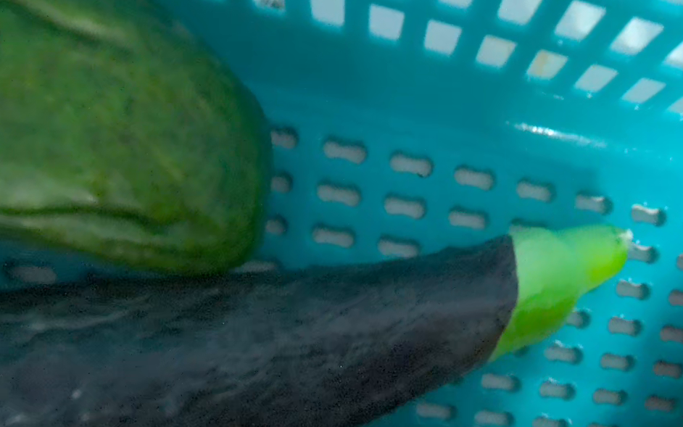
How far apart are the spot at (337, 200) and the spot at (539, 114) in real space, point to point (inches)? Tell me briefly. Roughly 2 inches in a straight line.
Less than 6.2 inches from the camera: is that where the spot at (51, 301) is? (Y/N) Y
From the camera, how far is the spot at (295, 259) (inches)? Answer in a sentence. I'd say 5 inches.
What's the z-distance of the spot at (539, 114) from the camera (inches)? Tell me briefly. Somewhere near 4 inches.
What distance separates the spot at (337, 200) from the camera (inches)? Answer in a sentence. It's 5 inches away.
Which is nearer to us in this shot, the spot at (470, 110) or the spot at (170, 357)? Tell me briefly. The spot at (170, 357).
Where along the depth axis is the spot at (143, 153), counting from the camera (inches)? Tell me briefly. Roughly 3 inches.
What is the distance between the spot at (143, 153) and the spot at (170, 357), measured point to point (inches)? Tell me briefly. 1 inch or so.
